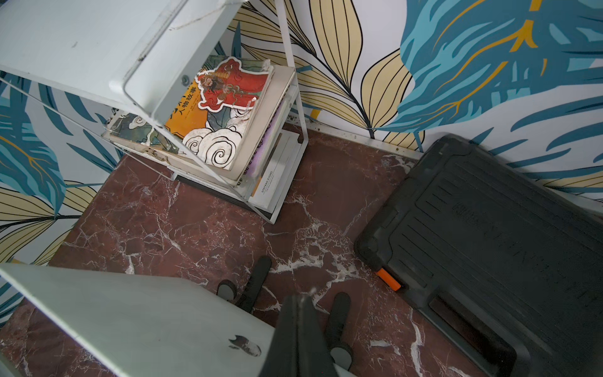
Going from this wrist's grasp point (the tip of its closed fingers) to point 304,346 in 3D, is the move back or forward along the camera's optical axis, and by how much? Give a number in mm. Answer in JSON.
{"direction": "back", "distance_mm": 29}

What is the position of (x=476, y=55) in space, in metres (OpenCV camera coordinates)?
(0.247, -0.166, 0.290)

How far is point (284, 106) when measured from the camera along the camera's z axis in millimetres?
341

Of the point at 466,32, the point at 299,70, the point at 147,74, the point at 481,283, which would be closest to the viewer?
the point at 147,74

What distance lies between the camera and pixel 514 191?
34.3 centimetres

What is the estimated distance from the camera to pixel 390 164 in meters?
0.473

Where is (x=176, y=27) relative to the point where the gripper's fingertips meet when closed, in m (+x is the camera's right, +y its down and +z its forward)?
(-0.100, -0.173, 0.081)

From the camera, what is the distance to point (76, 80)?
0.175 meters

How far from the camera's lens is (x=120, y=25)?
19.4cm

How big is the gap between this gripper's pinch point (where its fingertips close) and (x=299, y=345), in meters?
0.029

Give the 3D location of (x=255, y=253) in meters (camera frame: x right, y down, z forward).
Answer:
(-0.087, 0.136, 0.452)

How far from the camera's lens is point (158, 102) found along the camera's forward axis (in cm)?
15.0

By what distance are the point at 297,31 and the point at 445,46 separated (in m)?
0.228

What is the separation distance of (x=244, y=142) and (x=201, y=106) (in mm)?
100

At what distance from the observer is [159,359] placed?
0.121m

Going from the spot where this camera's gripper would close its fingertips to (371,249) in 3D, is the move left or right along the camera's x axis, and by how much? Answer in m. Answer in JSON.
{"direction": "right", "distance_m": 0.122}

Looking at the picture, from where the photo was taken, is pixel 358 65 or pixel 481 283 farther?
pixel 358 65

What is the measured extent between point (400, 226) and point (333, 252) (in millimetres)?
139

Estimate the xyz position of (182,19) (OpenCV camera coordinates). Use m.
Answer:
(-0.095, -0.130, 0.177)

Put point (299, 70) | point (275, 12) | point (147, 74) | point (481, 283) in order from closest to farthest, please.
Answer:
point (147, 74) < point (481, 283) < point (275, 12) < point (299, 70)

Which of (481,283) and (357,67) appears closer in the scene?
(481,283)

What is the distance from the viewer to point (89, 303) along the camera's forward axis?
0.148m

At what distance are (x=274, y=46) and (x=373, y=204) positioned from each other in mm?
358

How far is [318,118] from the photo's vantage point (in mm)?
543

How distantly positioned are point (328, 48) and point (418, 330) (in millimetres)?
482

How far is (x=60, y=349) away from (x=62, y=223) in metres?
0.292
